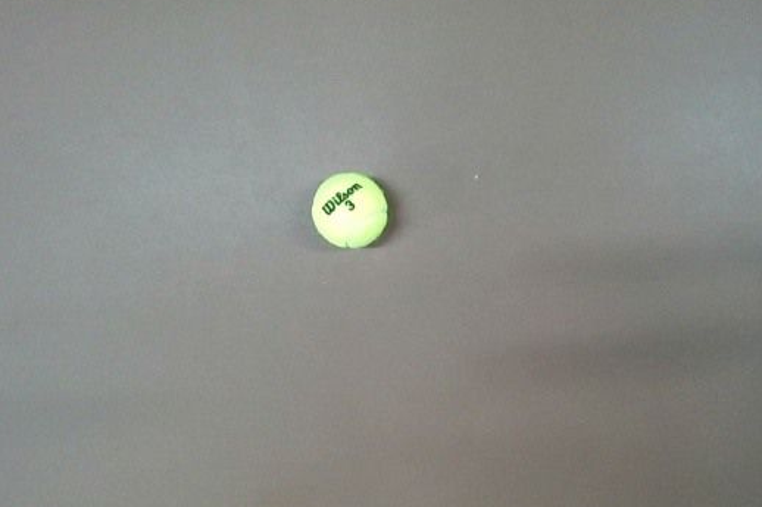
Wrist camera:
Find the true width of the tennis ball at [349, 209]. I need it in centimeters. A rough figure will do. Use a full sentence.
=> From the image, the width of the tennis ball at [349, 209] is estimated at 7cm.
